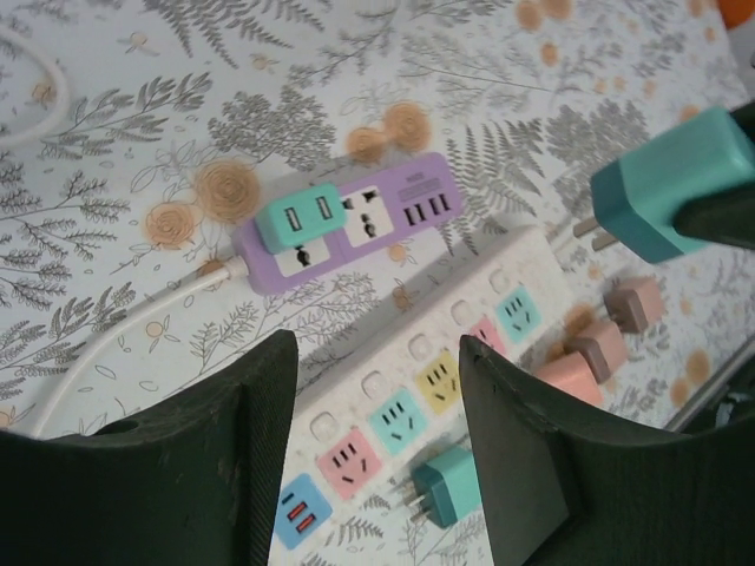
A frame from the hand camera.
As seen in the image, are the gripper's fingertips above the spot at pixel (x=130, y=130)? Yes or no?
no

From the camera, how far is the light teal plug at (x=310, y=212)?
0.242 m

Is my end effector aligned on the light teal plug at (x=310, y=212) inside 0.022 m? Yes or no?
no

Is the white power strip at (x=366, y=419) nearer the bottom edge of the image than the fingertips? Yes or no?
yes

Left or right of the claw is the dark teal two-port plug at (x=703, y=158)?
right

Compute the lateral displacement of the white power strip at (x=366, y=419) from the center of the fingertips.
left by 0.006 m

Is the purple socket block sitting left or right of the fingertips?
right

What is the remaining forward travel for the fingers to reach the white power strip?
0.045 m

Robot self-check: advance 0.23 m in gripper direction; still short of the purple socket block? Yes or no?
no

